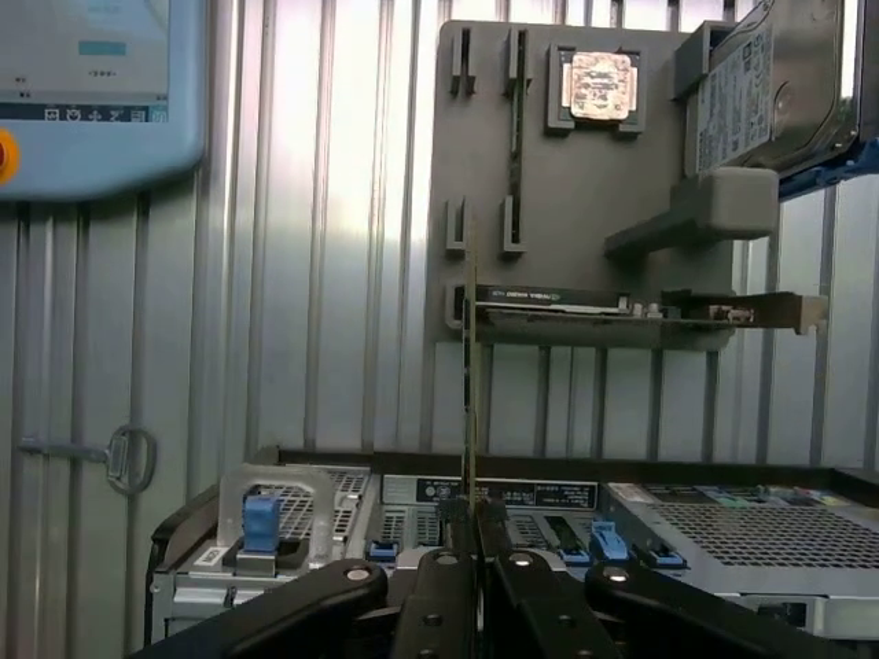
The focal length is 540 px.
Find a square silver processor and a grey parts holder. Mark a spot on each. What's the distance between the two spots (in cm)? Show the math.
Square silver processor: at (602, 85), depth ~ 35.1 cm
Grey parts holder: at (544, 188), depth ~ 36.3 cm
Gap across the image ~ 7.4 cm
Depth gap = 36.3 - 35.1 = 1.2 cm
Total distance = sqrt(gap across the image**2 + depth gap**2) = sqrt(7.4**2 + 1.2**2) = 7.5 cm
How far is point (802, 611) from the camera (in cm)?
20.9
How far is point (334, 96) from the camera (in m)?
0.36
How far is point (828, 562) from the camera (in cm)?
23.9
